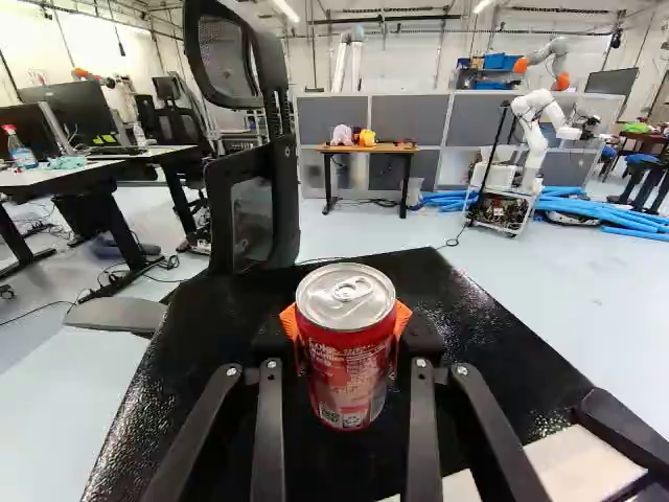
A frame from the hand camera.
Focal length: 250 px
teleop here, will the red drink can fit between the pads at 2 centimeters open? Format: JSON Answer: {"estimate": false}
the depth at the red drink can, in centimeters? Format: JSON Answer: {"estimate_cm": 13.0}
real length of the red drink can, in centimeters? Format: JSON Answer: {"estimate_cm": 11.1}
